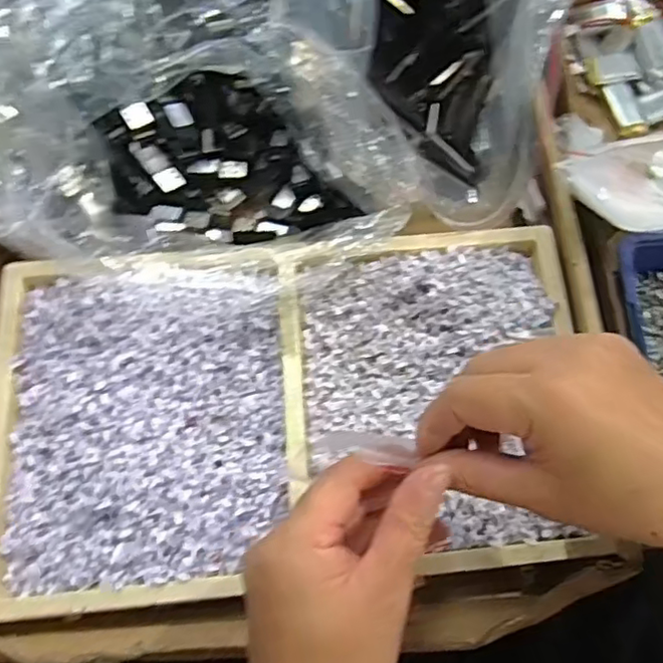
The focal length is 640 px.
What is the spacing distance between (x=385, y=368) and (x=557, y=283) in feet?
0.376

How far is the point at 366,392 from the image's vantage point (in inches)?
14.51

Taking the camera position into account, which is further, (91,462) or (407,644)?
(91,462)

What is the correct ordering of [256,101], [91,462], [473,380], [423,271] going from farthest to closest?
[256,101], [423,271], [91,462], [473,380]

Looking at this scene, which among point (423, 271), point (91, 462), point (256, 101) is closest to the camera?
point (91, 462)

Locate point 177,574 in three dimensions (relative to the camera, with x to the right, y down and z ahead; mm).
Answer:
(-75, 122, 324)

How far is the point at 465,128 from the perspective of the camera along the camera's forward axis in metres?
0.428

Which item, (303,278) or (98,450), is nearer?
(98,450)

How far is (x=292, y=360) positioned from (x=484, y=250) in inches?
5.28

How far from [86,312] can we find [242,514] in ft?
0.475

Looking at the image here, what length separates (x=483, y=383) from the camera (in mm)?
233

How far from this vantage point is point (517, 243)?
15.27 inches

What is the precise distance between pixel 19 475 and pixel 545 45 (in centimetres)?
37.9

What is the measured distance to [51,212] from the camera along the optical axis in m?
0.399

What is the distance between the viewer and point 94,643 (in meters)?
0.312

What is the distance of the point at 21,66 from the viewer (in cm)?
39.1

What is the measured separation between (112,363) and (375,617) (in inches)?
8.34

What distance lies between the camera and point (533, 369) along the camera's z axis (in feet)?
0.749

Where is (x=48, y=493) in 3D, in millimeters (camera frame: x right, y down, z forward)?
(-145, 86, 347)

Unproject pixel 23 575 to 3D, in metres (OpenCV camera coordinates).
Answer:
(-0.155, 0.126, 0.340)

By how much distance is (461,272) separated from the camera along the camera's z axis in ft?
1.248

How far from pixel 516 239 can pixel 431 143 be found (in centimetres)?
9.5

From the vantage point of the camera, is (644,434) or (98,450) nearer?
(644,434)
